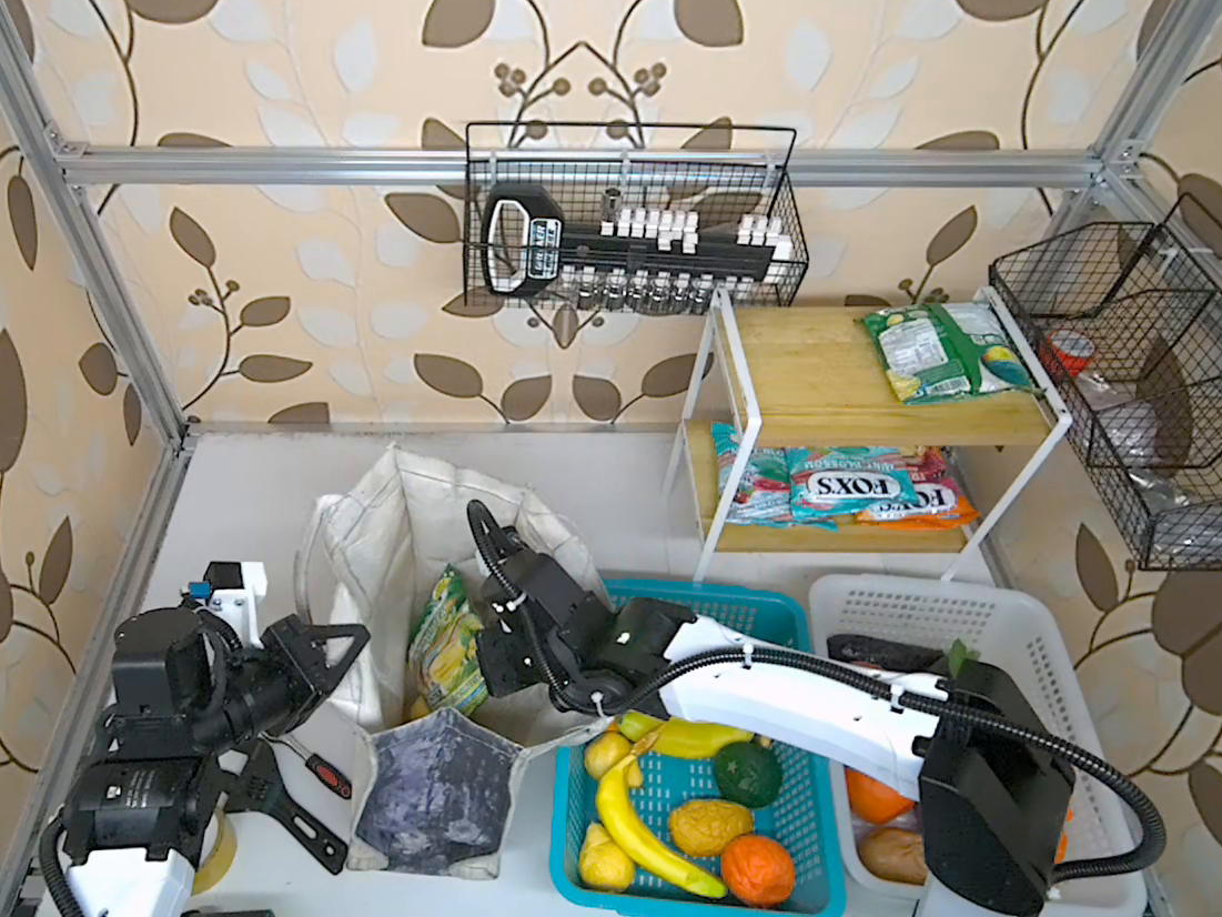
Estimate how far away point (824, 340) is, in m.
0.85
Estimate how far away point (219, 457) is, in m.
1.22
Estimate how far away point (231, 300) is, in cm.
109.4
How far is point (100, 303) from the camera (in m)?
1.06
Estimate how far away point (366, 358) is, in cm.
116.3
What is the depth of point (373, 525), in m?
0.82
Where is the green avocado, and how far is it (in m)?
(748, 773), 0.831 m
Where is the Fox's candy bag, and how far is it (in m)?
(838, 487), 0.882 m
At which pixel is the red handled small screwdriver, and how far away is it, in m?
(317, 766), 0.890 m
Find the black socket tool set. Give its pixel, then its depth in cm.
(642, 260), 85.1 cm
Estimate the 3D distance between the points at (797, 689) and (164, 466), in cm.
104.0
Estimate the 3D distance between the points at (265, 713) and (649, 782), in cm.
45.1
